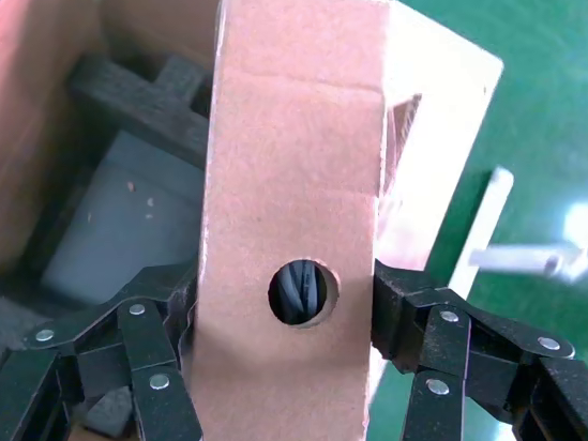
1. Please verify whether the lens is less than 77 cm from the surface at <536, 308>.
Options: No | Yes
No
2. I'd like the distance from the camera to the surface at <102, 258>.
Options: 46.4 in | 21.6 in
21.6 in
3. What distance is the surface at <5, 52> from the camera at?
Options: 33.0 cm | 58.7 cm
33.0 cm
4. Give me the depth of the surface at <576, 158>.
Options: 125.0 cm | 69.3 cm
125.0 cm
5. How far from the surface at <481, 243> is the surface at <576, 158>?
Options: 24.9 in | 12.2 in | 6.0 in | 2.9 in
12.2 in
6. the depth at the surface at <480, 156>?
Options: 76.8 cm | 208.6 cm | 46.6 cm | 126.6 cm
126.6 cm
